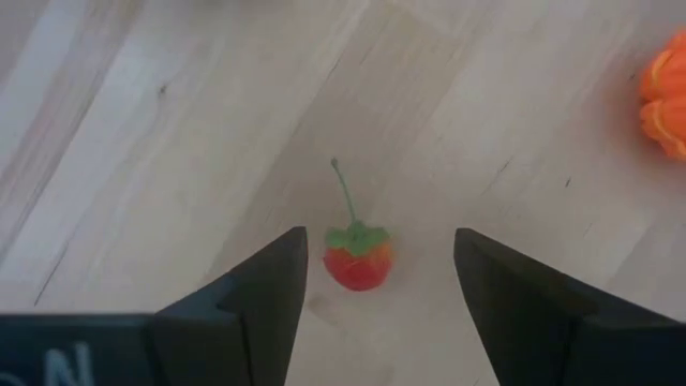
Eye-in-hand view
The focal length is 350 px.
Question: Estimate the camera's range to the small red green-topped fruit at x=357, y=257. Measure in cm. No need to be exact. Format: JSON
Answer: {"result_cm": 13}

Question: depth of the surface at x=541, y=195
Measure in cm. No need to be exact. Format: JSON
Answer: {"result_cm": 14}

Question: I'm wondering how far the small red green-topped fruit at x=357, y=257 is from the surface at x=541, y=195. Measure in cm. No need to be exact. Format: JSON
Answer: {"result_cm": 8}

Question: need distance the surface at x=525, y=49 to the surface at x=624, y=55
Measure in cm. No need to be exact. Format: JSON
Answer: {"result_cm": 4}

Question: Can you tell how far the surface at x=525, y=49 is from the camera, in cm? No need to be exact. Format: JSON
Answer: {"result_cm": 14}

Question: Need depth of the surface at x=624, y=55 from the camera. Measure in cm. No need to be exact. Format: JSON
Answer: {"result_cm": 13}

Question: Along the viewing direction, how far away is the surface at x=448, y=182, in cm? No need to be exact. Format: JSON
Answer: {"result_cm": 14}

